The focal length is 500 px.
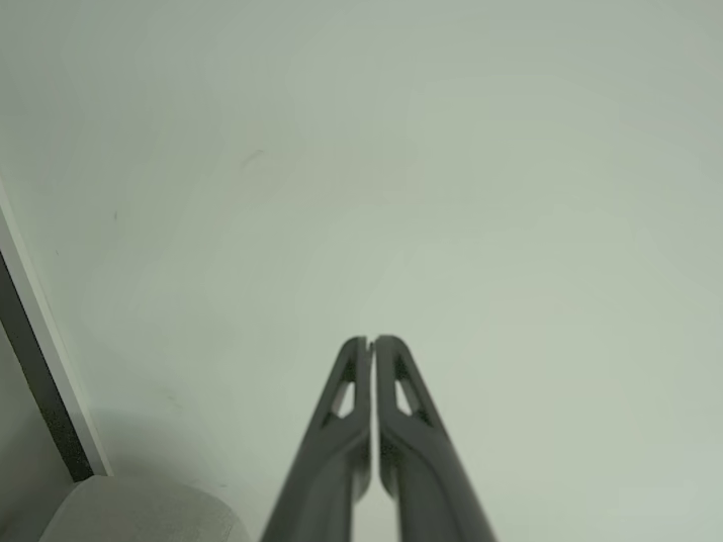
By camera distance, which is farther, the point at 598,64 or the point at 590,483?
the point at 590,483

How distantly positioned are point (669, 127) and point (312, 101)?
15.08 inches

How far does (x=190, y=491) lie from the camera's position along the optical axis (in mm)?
659

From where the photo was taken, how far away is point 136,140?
565 mm

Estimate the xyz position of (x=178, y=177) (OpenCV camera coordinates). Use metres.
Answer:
(-0.213, -0.108, 0.583)

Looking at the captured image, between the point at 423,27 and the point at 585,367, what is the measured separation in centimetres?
47.8

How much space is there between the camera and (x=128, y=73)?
533 mm

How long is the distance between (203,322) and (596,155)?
52.8 centimetres

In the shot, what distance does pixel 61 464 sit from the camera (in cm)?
78.8

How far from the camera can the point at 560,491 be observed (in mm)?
779

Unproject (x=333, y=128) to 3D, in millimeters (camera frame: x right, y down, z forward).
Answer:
(-31, -155, 555)

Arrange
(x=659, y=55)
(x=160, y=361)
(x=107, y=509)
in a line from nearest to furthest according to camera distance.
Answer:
1. (x=659, y=55)
2. (x=107, y=509)
3. (x=160, y=361)

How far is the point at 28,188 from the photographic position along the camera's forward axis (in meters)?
0.595

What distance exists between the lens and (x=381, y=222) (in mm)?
602

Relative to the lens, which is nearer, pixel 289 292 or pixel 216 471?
pixel 289 292

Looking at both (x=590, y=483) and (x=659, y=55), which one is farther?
(x=590, y=483)

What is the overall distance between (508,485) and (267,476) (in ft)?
1.312

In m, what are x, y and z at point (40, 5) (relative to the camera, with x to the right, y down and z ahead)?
(-0.324, -0.269, 0.507)

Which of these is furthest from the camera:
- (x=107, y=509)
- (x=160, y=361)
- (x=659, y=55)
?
(x=160, y=361)

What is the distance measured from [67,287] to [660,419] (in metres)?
0.861

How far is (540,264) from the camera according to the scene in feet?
2.022

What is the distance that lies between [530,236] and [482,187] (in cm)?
8.7

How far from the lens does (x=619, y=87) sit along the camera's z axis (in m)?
0.525
